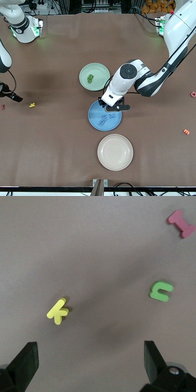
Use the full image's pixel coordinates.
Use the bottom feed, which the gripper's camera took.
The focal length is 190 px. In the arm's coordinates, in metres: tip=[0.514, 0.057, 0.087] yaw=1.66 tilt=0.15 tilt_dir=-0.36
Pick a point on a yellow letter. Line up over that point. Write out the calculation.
Yellow letter: pixel (57, 311)
Going straight down, the gripper lands at: (99, 304)
Gap right in the image ≈ -0.055 m
Gap up in the image ≈ -0.007 m
Image right, in the arm's axes = (cos(yaw), sin(yaw)) = (cos(1.66), sin(1.66)) = (-0.089, 0.996)
Image up, in the arm's axes = (-sin(yaw), cos(yaw)) = (-0.996, -0.089)
Move = gap right × image right + gap up × image up = -0.055 × (-0.089, 0.996) + (-0.007) × (-0.996, -0.089) = (0.012, -0.054) m
Target = tip + move = (0.514, 0.057) + (0.012, -0.054) = (0.526, 0.003) m
Distance to move = √(0.012² + (-0.054)²) = 0.055 m
Lined up to begin with (within 0.02 m)? 0.055 ≥ 0.02, so no
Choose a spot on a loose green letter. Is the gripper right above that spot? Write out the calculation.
Loose green letter: pixel (156, 289)
Going straight down, the gripper lands at: (99, 304)
Gap right in the image ≈ 0.072 m
Gap up in the image ≈ 0.024 m
Image right, in the arm's axes = (cos(yaw), sin(yaw)) = (cos(1.66), sin(1.66)) = (-0.089, 0.996)
Image up, in the arm's axes = (-sin(yaw), cos(yaw)) = (-0.996, -0.089)
Move = gap right × image right + gap up × image up = 0.072 × (-0.089, 0.996) + 0.024 × (-0.996, -0.089) = (-0.030, 0.070) m
Target = tip + move = (0.514, 0.057) + (-0.030, 0.070) = (0.484, 0.127) m
Distance to move = √((-0.030)² + 0.070²) = 0.076 m
Lined up (within 0.02 m)? 0.076 ≥ 0.02, so no
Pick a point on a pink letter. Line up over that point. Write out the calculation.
Pink letter: pixel (181, 224)
Going straight down, the gripper lands at: (99, 304)
Gap right in the image ≈ 0.096 m
Gap up in the image ≈ 0.102 m
Image right, in the arm's axes = (cos(yaw), sin(yaw)) = (cos(1.66), sin(1.66)) = (-0.089, 0.996)
Image up, in the arm's axes = (-sin(yaw), cos(yaw)) = (-0.996, -0.089)
Move = gap right × image right + gap up × image up = 0.096 × (-0.089, 0.996) + 0.102 × (-0.996, -0.089) = (-0.110, 0.087) m
Target = tip + move = (0.514, 0.057) + (-0.110, 0.087) = (0.404, 0.144) m
Distance to move = √((-0.110)² + 0.087²) = 0.140 m
Lined up to begin with (within 0.02 m)? 0.140 ≥ 0.02, so no
